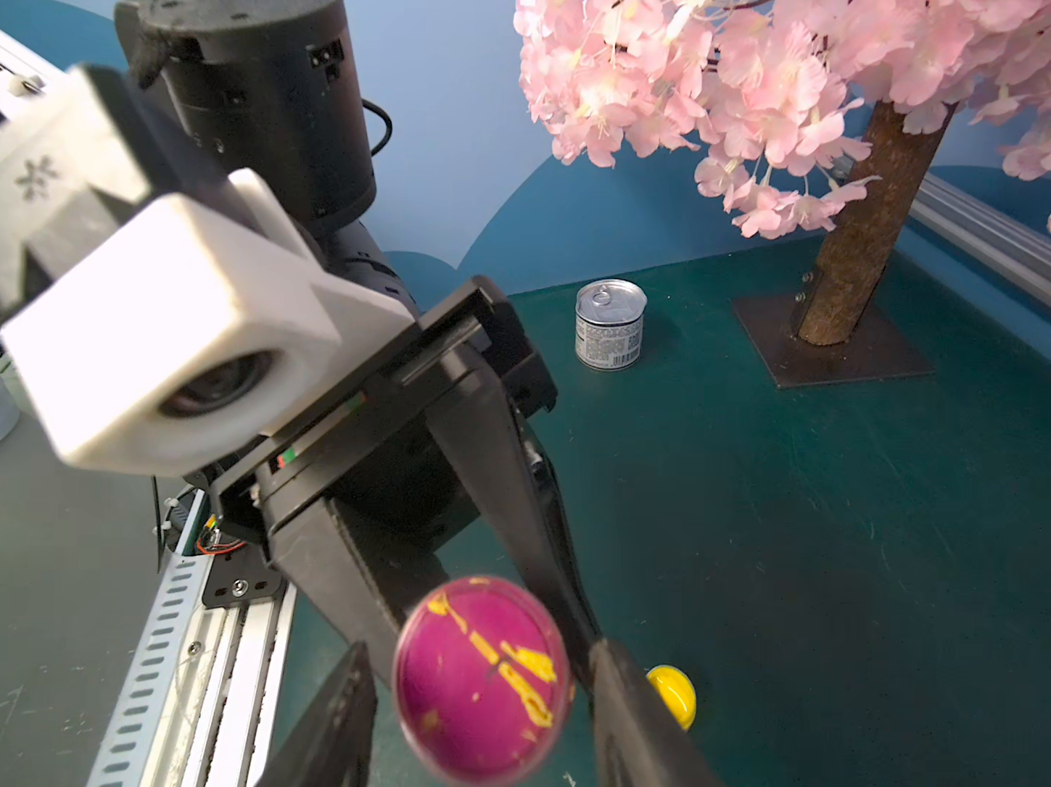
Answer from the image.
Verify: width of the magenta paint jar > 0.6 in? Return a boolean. True
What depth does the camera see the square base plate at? About 19.6 in.
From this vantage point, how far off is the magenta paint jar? About 3.6 in.
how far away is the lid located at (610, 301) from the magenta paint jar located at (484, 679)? About 19.3 in.
